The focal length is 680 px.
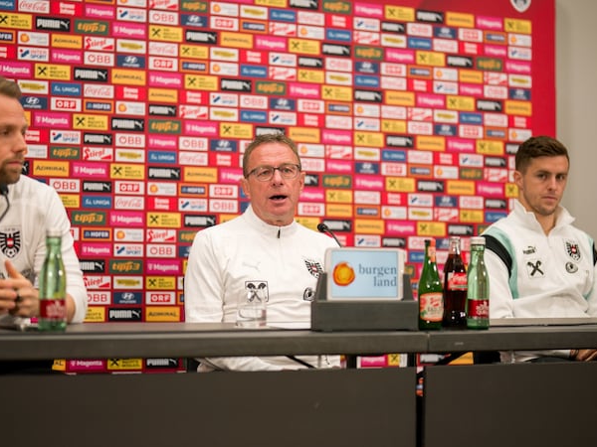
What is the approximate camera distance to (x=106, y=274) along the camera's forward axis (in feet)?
11.0

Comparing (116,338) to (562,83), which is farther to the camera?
(562,83)

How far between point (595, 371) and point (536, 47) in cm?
271

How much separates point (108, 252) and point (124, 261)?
0.09 m

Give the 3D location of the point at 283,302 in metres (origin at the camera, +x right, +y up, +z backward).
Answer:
(-0.06, -0.32, -2.74)

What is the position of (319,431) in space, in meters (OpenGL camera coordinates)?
(0.05, -0.50, -1.64)

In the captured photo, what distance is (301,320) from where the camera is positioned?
2.76m

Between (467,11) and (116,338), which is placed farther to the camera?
(467,11)

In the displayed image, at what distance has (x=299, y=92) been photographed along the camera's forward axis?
3668mm

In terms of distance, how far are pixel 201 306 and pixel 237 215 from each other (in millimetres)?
1015

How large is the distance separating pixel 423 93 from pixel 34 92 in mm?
2092

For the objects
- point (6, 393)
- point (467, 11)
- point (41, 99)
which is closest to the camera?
point (6, 393)

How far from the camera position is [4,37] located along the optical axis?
3.23 metres

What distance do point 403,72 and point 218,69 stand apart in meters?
1.05

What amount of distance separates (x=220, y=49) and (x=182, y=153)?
0.59m

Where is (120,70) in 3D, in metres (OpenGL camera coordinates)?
(-0.90, 0.78, -3.39)

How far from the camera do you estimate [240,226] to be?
2.88 m

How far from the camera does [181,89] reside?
3.47m

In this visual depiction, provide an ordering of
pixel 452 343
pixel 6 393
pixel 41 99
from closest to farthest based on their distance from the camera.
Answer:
pixel 6 393
pixel 452 343
pixel 41 99

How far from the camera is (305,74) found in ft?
12.1

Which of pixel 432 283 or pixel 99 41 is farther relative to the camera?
pixel 99 41

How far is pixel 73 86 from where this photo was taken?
3.32m

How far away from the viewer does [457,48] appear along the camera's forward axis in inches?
156
